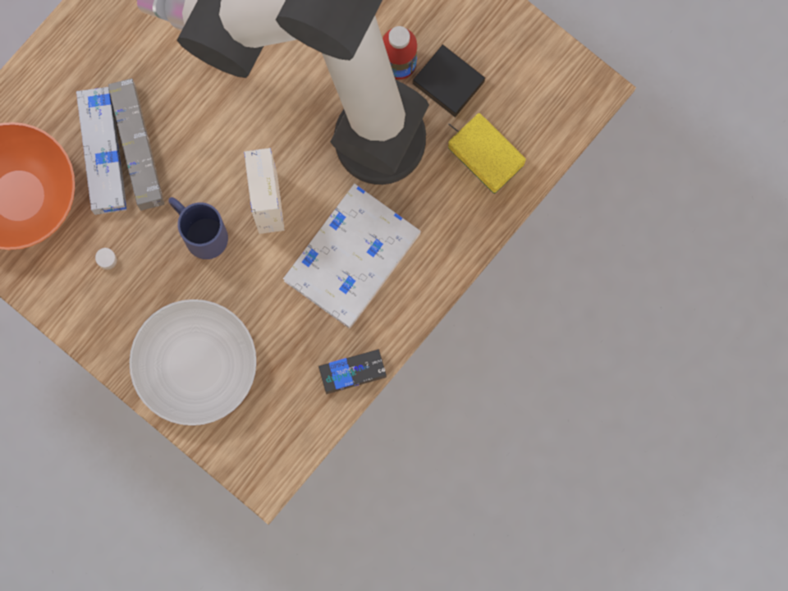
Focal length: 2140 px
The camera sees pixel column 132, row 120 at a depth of 3.2 m.
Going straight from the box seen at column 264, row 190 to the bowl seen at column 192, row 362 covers 0.3 m.
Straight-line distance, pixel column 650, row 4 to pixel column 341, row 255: 1.2 m.
